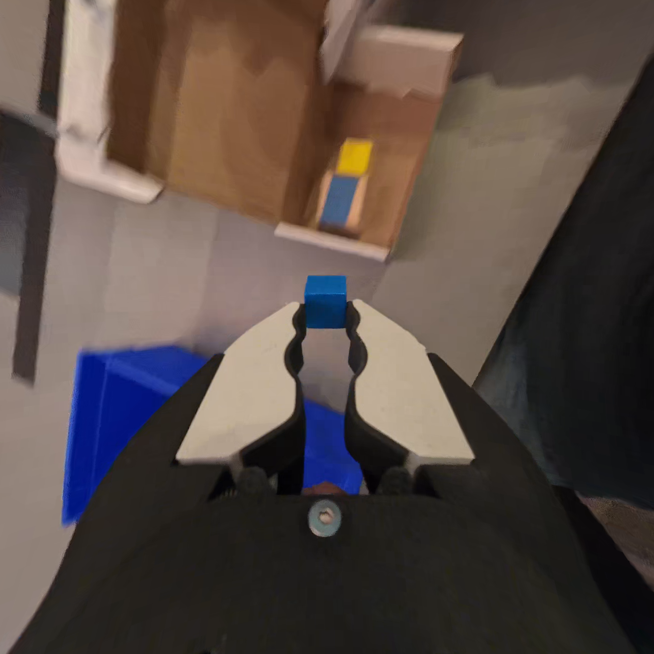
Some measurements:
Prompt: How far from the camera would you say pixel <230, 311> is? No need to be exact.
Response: Approximately 0.33 m.

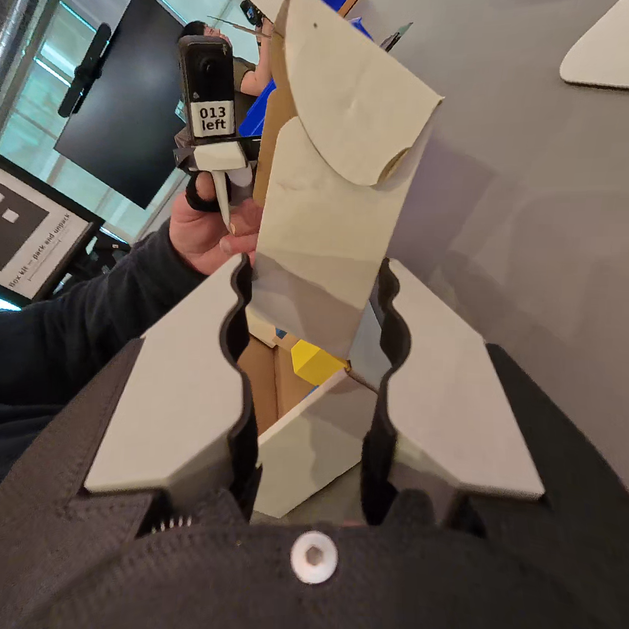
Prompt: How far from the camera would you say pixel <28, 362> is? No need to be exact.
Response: Approximately 0.44 m.

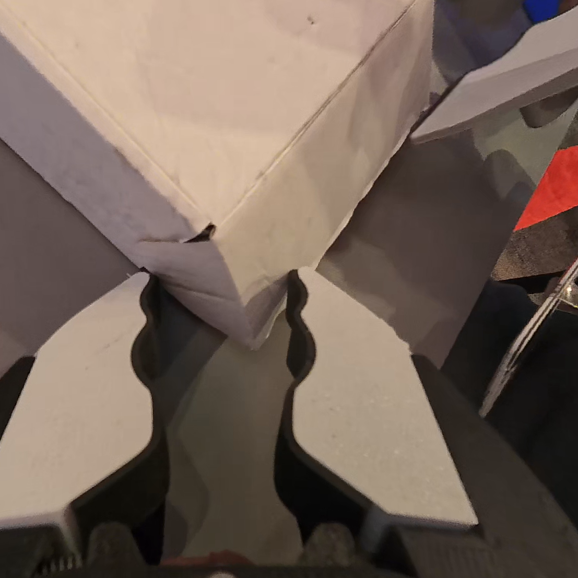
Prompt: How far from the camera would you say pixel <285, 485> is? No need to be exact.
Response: Approximately 0.07 m.

